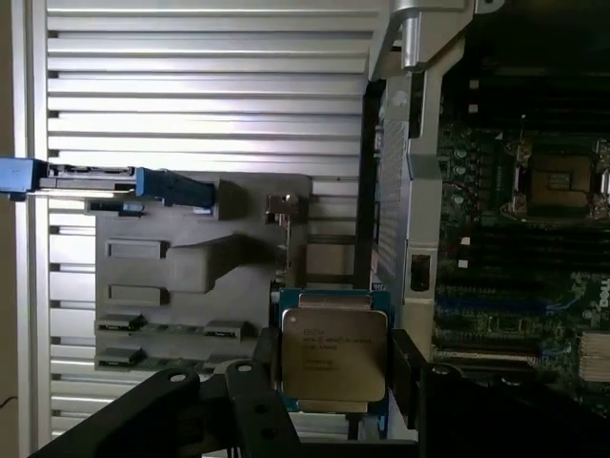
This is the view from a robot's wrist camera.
Judging from the image, how far is pixel (579,91) from the cpu near (335,350), in centimetres?
35.0
Say how far pixel (365,124) is from pixel (395,69). [centimetres]
7.1
how far away is the cpu near (335,350) from the camera in this shot
[centimetres]
14.0
distance from pixel (430,170) to pixel (52,348), in centimetres?
41.0
Would pixel (52,348) be more than 20 cm from the camera in this shot? True or false?
true
please estimate depth for pixel (395,69)
[centimetres]
27.4
What's the range from the camera to pixel (579,91), in centimetres?
33.4
Okay, pixel (365,124) versus pixel (430,170): which one's closer to the camera?
pixel (430,170)
